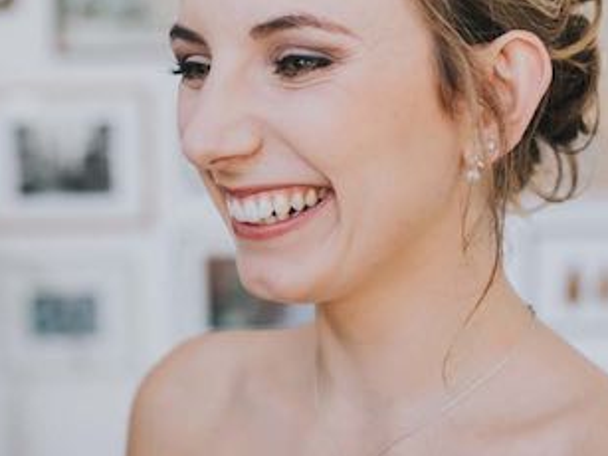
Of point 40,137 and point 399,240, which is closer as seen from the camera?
point 399,240

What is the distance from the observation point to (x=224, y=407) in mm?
1399

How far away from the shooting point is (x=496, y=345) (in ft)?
3.81

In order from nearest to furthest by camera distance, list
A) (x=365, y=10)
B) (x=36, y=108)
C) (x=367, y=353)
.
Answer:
(x=365, y=10) → (x=367, y=353) → (x=36, y=108)

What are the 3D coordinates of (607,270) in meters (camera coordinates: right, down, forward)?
(0.74, 0.10, 2.80)

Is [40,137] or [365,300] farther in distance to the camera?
[40,137]

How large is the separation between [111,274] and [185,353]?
1.40 metres

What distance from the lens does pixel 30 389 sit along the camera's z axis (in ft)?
9.26

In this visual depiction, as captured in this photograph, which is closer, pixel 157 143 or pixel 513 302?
pixel 513 302

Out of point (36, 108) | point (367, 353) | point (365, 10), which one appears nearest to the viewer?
point (365, 10)

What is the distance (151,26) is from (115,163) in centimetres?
35

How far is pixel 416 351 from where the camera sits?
1174 mm

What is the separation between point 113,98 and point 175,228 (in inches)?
13.9

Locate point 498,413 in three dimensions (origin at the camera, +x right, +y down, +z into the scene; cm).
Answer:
(19, 18, 114)

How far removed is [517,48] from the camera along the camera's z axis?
3.56ft

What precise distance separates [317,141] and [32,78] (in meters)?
1.93

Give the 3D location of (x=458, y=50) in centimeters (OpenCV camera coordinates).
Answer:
(14, -16, 106)

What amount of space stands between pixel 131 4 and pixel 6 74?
1.15ft

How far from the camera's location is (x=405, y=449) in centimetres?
119

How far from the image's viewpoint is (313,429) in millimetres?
1292

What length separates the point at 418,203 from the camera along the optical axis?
3.55ft

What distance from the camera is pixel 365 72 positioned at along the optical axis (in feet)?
3.34

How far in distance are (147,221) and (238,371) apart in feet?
4.75
